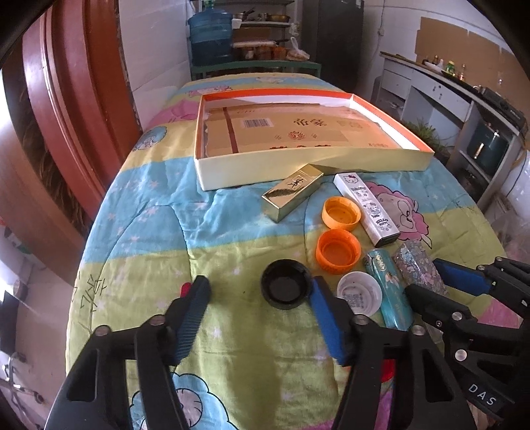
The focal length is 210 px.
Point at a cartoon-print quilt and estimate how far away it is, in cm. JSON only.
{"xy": [258, 367], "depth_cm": 9.2}
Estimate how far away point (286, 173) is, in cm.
18.0
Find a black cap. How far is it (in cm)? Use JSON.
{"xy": [286, 279], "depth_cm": 12.3}
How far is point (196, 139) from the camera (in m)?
0.174
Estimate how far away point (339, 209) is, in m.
0.156
